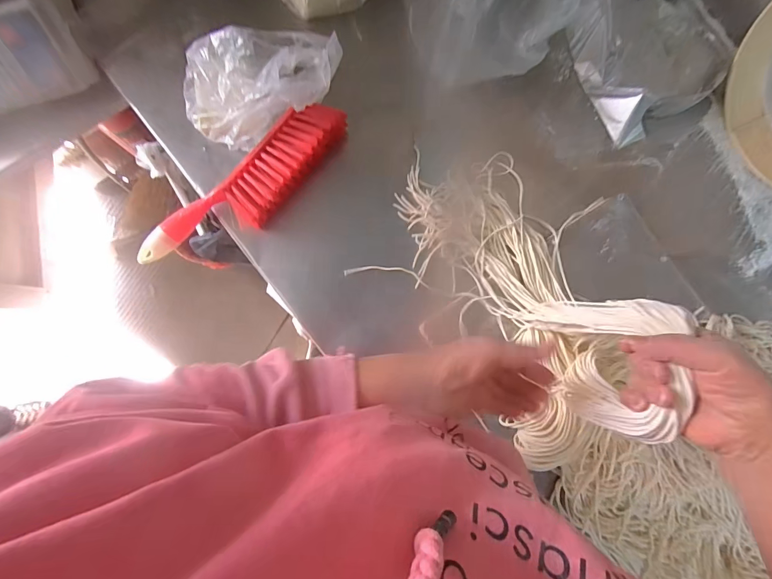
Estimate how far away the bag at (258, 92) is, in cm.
45.5
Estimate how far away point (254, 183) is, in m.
0.44
